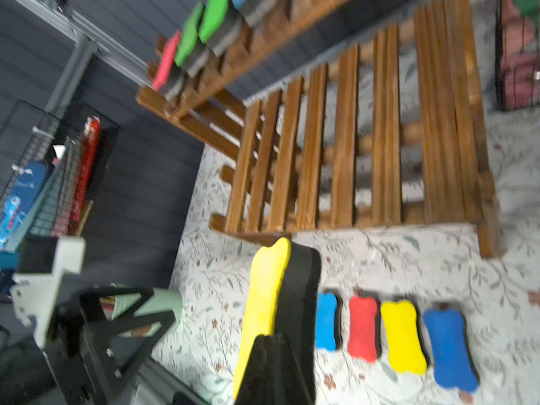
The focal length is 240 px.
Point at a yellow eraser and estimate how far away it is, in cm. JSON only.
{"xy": [405, 355], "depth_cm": 27.2}
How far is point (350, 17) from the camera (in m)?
0.496
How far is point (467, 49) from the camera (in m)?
0.177
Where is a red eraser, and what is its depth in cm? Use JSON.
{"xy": [362, 349], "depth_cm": 30.2}
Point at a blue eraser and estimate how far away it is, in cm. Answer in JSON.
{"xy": [455, 374], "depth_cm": 24.1}
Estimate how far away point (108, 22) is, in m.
0.603
